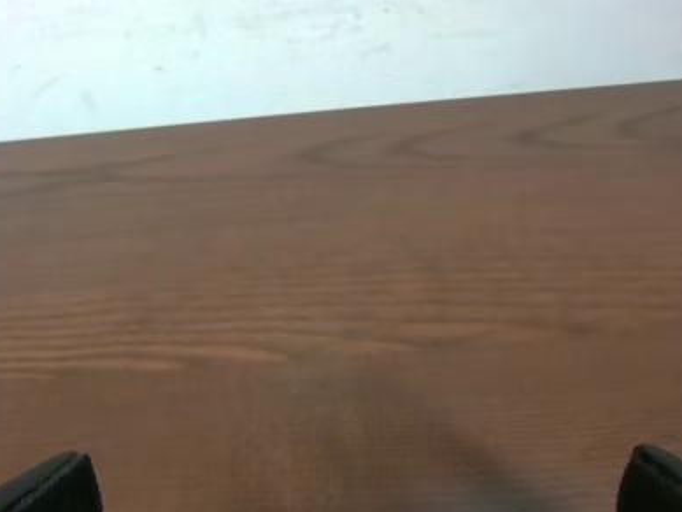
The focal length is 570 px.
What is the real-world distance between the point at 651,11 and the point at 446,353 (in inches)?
18.93

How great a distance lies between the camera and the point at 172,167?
53.4cm

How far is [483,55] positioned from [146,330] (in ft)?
1.47

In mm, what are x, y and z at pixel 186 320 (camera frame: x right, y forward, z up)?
(-97, 359, -41)

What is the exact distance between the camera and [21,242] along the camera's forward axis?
45.2 centimetres

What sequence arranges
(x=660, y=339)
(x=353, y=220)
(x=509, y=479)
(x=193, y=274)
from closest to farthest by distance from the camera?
(x=509, y=479), (x=660, y=339), (x=193, y=274), (x=353, y=220)

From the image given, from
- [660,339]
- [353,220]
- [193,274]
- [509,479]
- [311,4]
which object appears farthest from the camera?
[311,4]

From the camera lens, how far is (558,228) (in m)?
0.40

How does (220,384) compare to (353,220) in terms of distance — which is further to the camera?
(353,220)

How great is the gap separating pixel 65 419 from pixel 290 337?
129 mm

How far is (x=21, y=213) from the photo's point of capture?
492 mm

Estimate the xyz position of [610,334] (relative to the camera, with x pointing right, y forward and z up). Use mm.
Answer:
(152, 316, -44)

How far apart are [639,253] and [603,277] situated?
0.04 metres

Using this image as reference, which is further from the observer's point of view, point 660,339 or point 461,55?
point 461,55

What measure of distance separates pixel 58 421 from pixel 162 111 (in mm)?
407

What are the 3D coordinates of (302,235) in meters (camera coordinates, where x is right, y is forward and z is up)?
(-0.028, 0.424, 0.015)

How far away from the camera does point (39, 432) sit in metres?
0.30

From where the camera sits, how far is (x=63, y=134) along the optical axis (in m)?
0.63

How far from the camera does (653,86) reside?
589 mm

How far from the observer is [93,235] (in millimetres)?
452

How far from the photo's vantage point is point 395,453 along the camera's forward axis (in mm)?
268

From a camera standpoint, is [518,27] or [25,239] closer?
[25,239]

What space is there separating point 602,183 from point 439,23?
25.2 cm
